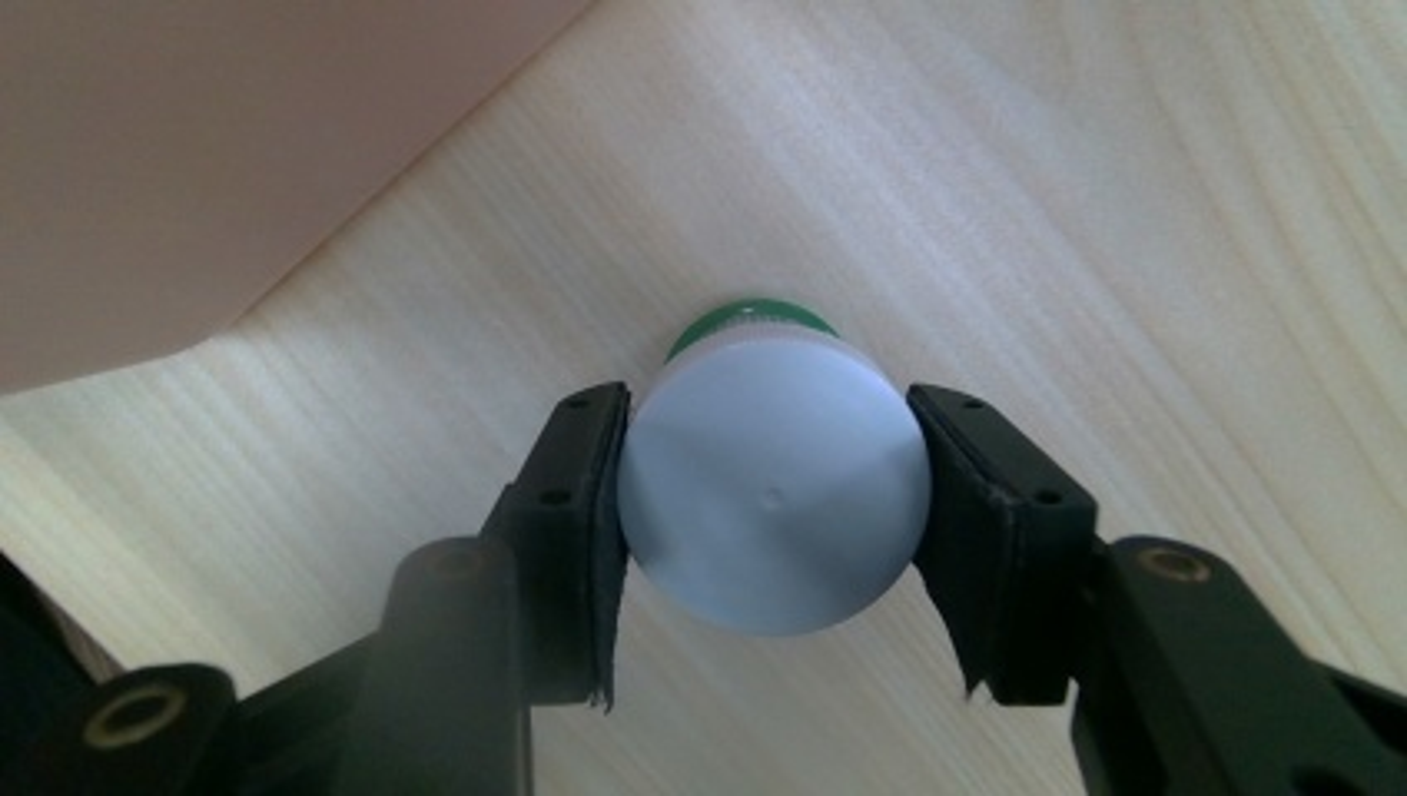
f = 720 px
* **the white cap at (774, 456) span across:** 37 mm
